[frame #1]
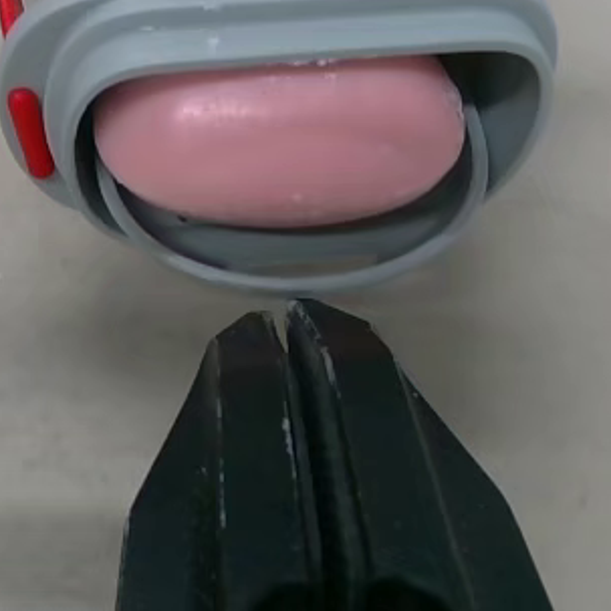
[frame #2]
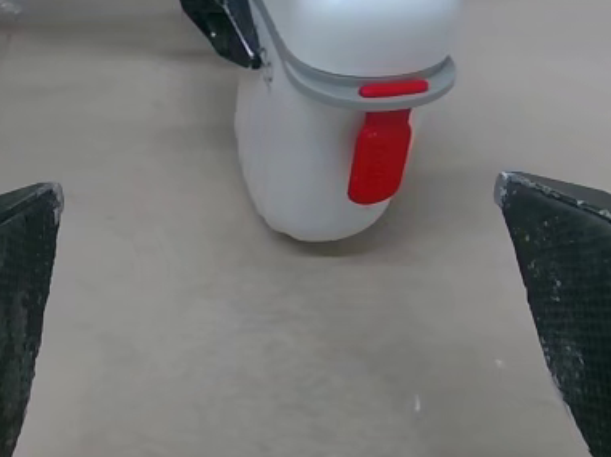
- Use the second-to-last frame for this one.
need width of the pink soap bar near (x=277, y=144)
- Edge to edge, the pink soap bar near (x=277, y=144) spans 20 mm.
